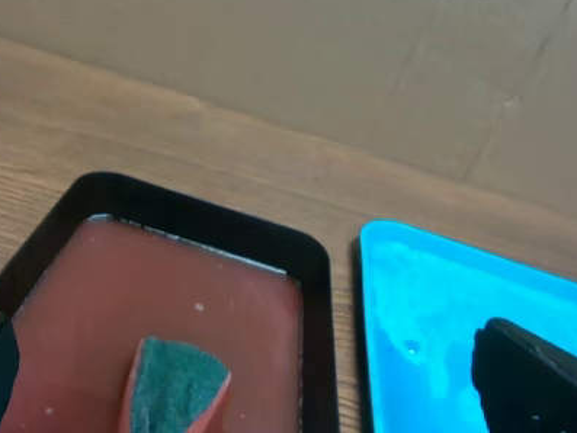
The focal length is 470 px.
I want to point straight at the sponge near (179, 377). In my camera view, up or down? down
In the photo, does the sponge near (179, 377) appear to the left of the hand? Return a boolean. true
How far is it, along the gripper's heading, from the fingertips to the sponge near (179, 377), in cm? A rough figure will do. 10
